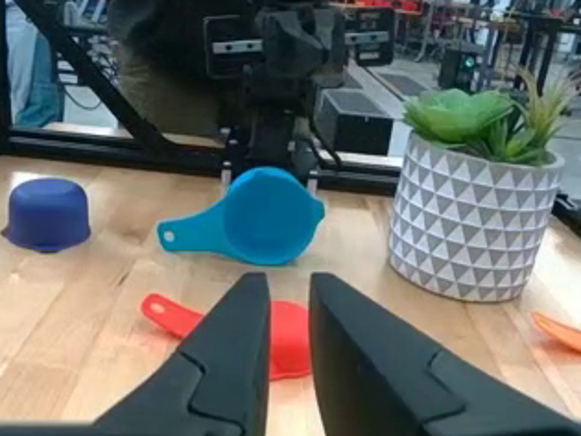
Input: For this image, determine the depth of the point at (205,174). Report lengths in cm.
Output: 75.9 cm
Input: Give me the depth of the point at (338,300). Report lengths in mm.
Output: 94 mm
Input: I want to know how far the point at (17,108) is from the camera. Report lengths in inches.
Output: 31.6 in
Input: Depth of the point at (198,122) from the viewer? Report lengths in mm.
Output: 921 mm
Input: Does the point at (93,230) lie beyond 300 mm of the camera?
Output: yep
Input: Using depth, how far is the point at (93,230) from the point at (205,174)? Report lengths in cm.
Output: 21.6 cm
